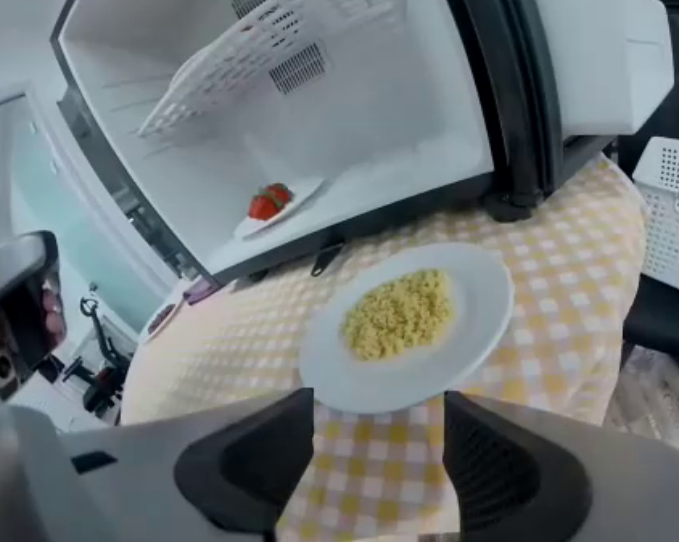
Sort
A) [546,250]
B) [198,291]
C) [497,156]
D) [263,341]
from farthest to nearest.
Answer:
[198,291]
[263,341]
[497,156]
[546,250]

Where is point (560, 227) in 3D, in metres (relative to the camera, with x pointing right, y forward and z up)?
(0.185, 0.154, 0.039)

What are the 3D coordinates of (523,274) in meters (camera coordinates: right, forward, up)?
(0.132, 0.146, -0.002)

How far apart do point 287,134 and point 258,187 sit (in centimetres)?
11.2

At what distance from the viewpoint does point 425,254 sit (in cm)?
20.4

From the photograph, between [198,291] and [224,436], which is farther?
[198,291]

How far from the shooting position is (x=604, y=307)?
0.309 feet

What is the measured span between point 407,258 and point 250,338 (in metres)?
0.193

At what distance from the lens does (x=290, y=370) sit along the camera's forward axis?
199mm

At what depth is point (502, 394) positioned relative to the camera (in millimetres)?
101

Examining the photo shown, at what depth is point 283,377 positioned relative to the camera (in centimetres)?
19.7

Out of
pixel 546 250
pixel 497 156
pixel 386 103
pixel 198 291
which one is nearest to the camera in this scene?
pixel 546 250

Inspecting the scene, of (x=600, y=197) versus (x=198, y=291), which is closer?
(x=600, y=197)

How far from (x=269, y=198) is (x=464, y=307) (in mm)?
291

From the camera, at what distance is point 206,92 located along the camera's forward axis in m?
0.293

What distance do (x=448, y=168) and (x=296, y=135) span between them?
29.8 cm

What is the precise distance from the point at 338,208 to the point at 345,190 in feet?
0.149

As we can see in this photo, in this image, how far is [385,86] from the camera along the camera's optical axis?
0.320 meters

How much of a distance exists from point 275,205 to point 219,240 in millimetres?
111

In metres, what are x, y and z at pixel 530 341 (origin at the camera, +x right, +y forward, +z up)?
(0.110, 0.112, -0.042)

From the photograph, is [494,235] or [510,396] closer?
[510,396]

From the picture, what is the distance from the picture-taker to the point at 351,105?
352mm

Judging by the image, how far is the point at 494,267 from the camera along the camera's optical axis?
0.475 ft
